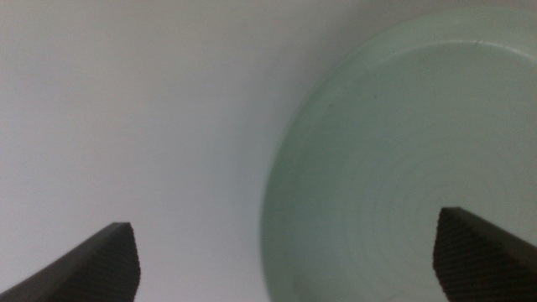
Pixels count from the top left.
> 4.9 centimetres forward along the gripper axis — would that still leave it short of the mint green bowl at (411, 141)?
Yes.
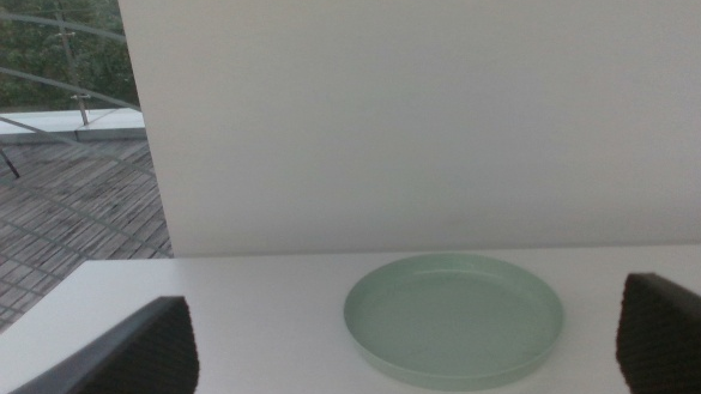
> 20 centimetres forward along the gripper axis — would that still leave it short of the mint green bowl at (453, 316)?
Yes.
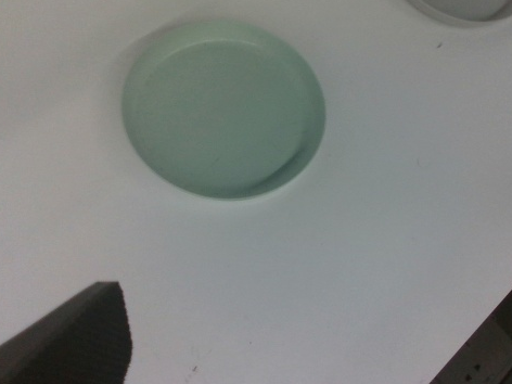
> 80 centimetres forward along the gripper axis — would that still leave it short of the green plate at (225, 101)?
No.
